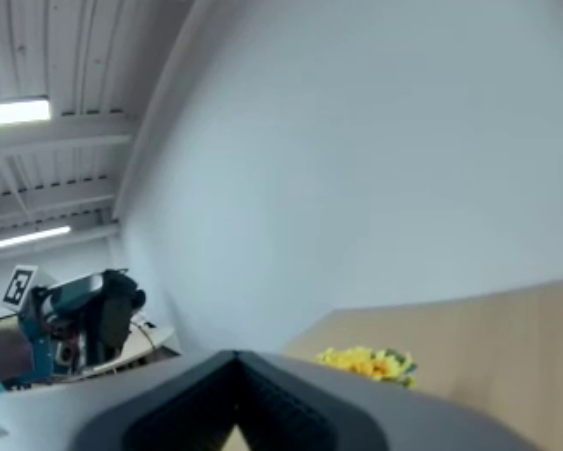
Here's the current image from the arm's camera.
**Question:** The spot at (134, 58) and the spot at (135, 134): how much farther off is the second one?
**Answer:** 50.3 centimetres

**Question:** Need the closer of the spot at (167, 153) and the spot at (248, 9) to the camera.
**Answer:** The spot at (248, 9)

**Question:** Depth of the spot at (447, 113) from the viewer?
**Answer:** 69.7 centimetres

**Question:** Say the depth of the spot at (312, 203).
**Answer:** 112.1 centimetres

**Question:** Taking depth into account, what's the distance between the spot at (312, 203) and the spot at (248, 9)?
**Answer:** 103.5 centimetres

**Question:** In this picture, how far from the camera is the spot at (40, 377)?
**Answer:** 20.1 centimetres

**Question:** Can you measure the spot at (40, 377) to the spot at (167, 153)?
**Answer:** 216.3 centimetres

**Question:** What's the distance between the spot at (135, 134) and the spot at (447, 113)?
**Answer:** 255.8 centimetres

